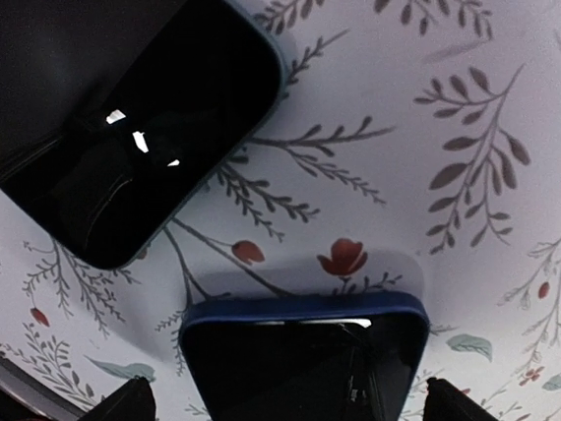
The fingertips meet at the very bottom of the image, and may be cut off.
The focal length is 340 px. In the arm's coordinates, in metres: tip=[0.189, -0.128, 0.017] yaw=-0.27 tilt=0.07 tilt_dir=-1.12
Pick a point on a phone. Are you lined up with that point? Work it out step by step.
Phone: pixel (303, 379)
Where the gripper would land: (286, 384)
Error right in the image ≈ 0.006 m
Error up in the image ≈ 0.003 m
Image right, in the arm's axes = (cos(yaw), sin(yaw)) = (cos(-0.27), sin(-0.27)) = (0.964, -0.267)
Image up, in the arm's axes = (-sin(yaw), cos(yaw)) = (0.267, 0.964)
Move = error right * image right + error up * image up = 0.006 * (0.964, -0.267) + 0.003 * (0.267, 0.964) = (0.007, 0.001) m
Target = tip + move = (0.189, -0.128) + (0.007, 0.001) = (0.196, -0.127) m
Length of the move = sqrt(0.007^2 + 0.001^2) = 0.007 m
Lined up (within 0.02 m)? 0.007 < 0.02, so yes
